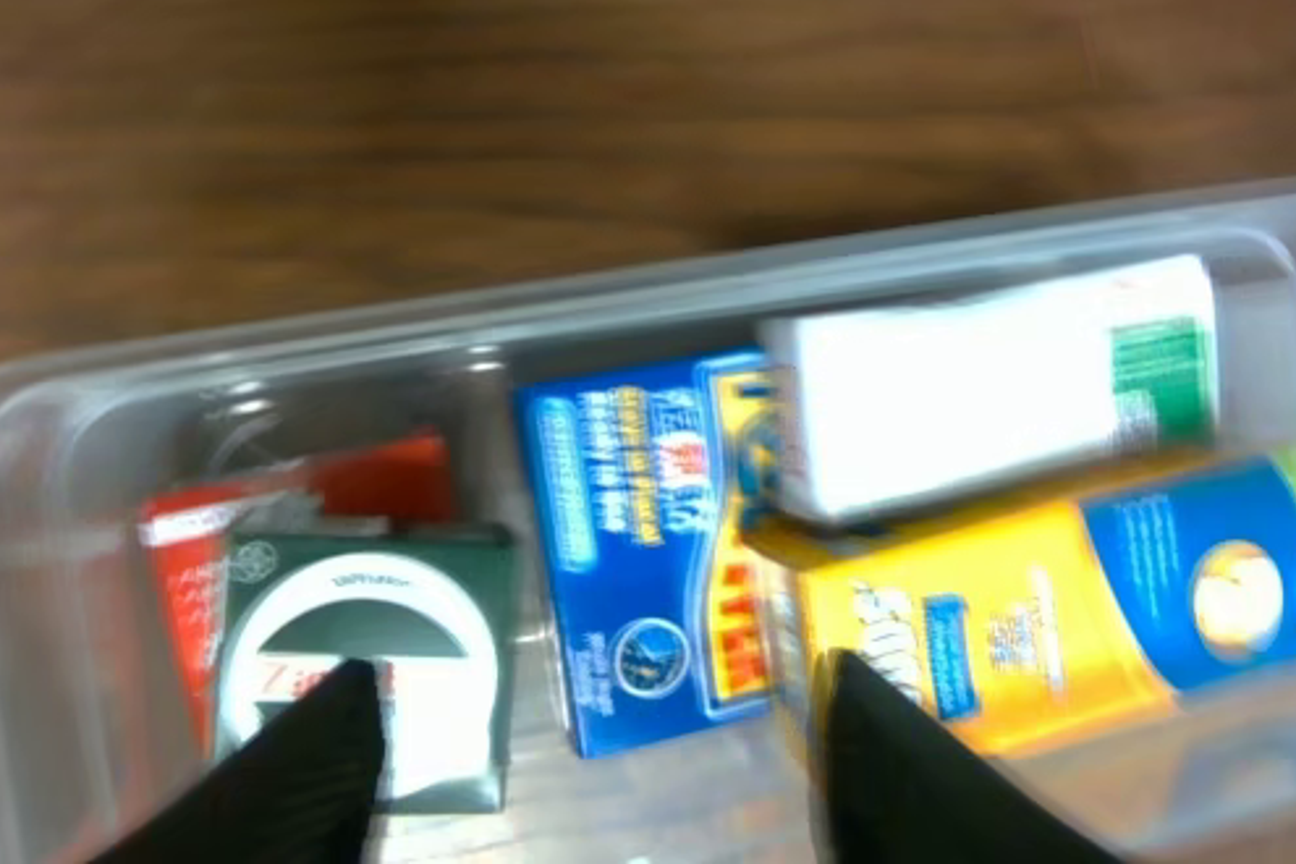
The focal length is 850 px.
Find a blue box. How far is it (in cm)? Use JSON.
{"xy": [648, 435], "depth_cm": 22.0}
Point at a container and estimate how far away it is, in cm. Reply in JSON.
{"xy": [61, 742], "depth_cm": 22.5}
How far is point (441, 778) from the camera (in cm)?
18.5
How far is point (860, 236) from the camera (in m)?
0.267
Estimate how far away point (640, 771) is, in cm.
25.6
